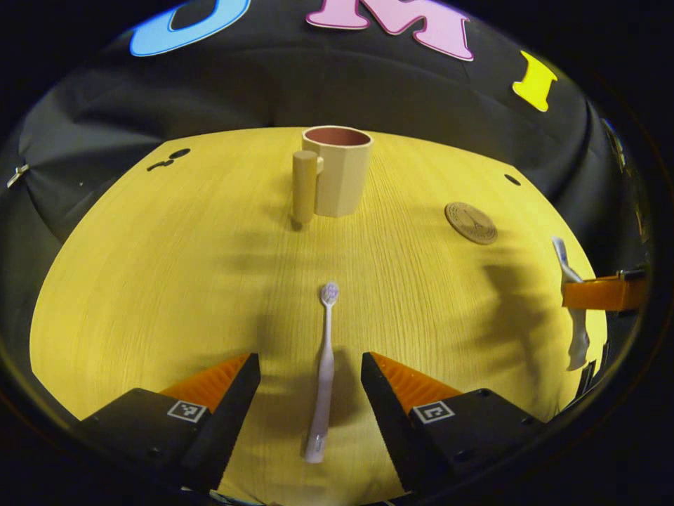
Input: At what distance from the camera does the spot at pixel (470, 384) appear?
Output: 14.7 centimetres from the camera.
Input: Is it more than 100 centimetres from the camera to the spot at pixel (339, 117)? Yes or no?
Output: no
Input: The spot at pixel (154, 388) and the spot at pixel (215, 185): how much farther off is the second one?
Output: Approximately 18.4 centimetres.
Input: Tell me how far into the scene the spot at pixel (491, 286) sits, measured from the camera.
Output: 22.1 centimetres from the camera.
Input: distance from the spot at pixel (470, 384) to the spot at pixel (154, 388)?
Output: It comes to 27.9 centimetres.
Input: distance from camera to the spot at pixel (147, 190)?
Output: It's about 27.4 centimetres away.
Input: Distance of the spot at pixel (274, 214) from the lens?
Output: Approximately 25.8 centimetres.
